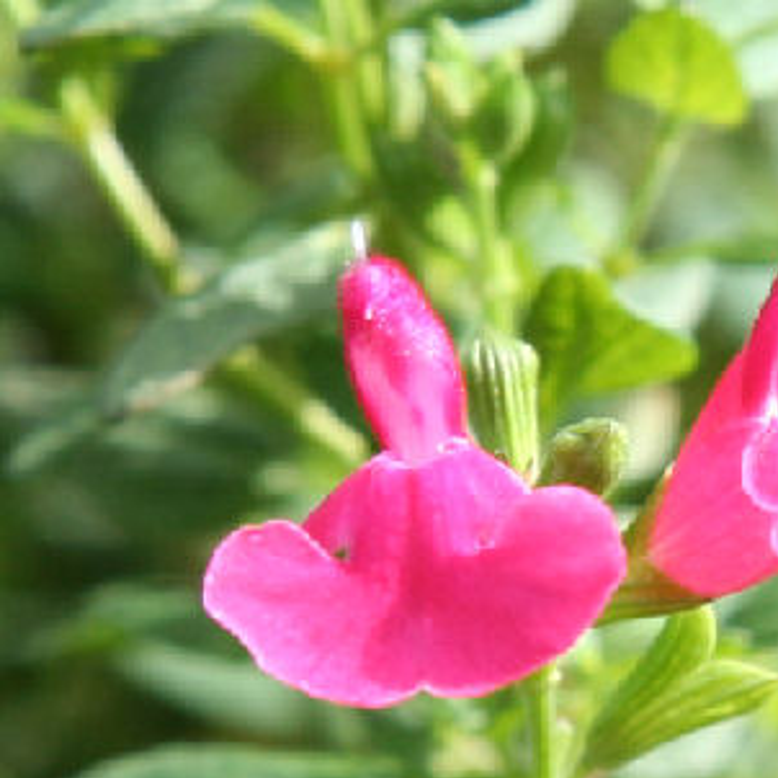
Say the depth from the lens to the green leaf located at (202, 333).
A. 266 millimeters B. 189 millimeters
B
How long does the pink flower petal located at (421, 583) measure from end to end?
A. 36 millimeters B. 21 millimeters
B
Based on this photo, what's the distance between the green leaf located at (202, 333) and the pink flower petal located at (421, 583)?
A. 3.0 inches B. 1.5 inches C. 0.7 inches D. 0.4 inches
B
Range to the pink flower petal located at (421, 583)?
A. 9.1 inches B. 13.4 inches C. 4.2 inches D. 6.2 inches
D
